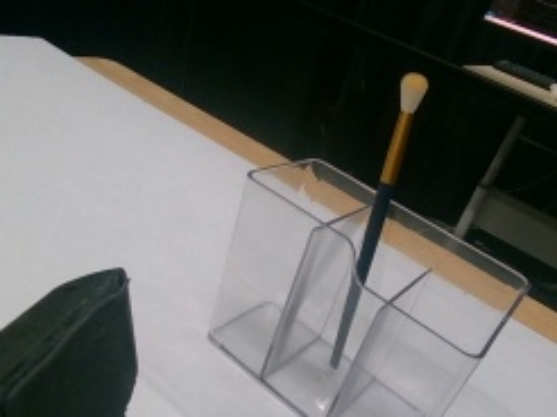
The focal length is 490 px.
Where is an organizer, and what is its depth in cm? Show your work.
Location: (286, 291)
Endpoints: (233, 230), (462, 385)
Apparent size = √((462 - 233)² + (385 - 230)²) = 277 px
Physical size ≈ 12.6 cm
Depth = focal length × physical size / apparent size = 490 × 12.6 / 277 = 22.3 cm
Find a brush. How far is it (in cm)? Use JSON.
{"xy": [383, 198], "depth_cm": 24.8}
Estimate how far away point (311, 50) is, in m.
1.559
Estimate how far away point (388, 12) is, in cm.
194.2
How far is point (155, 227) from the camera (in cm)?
35.3
